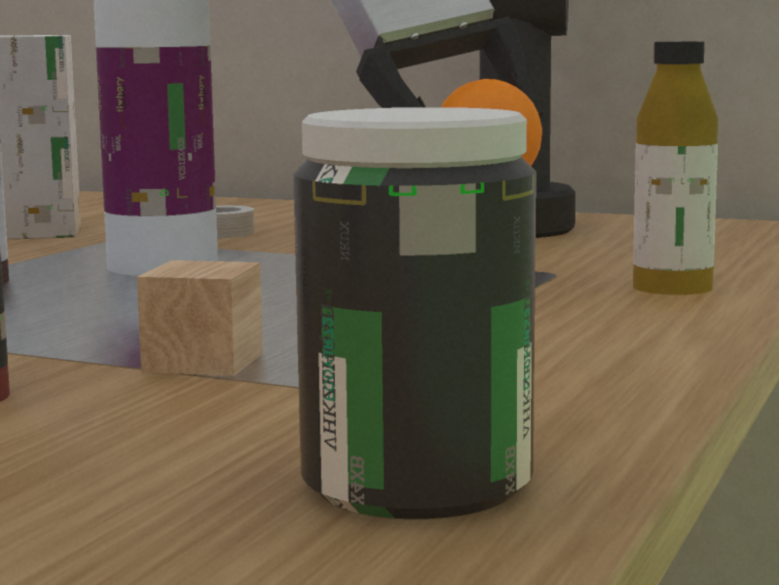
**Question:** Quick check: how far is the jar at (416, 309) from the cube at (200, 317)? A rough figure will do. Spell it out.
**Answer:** twenty-three centimetres

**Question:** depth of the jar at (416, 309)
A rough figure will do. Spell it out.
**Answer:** forty-six centimetres

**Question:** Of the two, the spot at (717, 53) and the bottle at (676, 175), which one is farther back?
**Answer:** the spot at (717, 53)

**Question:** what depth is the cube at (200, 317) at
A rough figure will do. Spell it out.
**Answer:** sixty-seven centimetres

